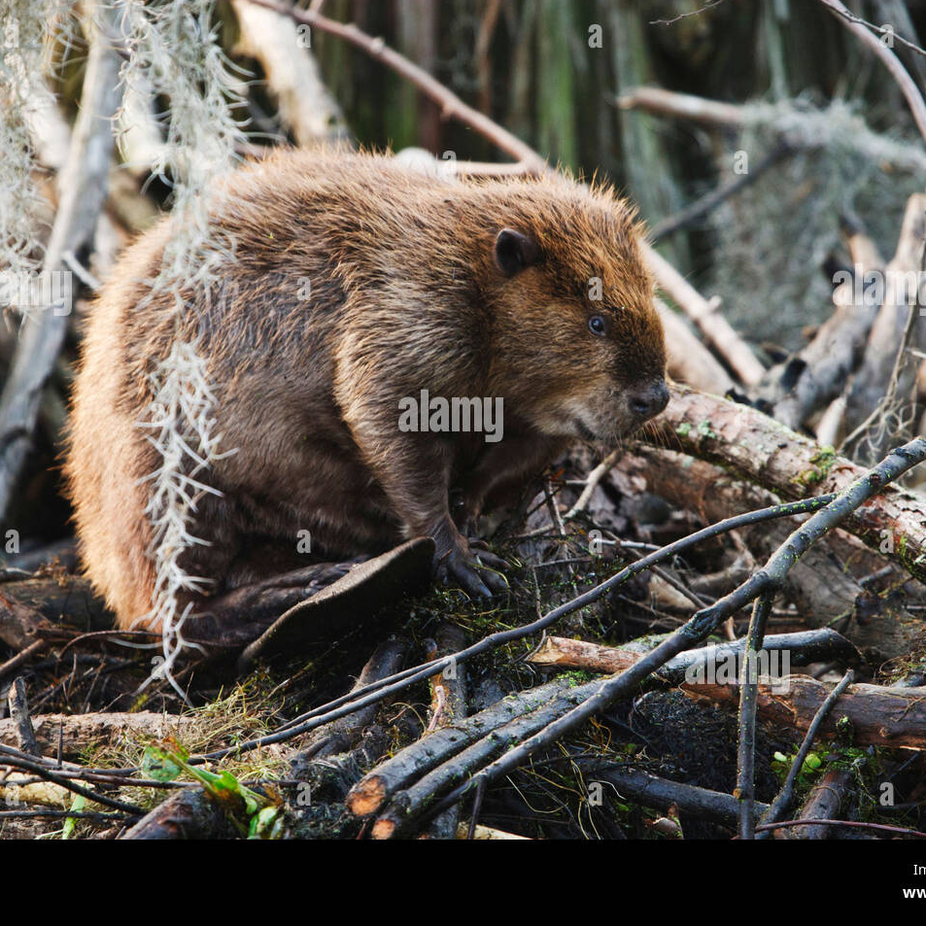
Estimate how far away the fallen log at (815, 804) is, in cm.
254.1
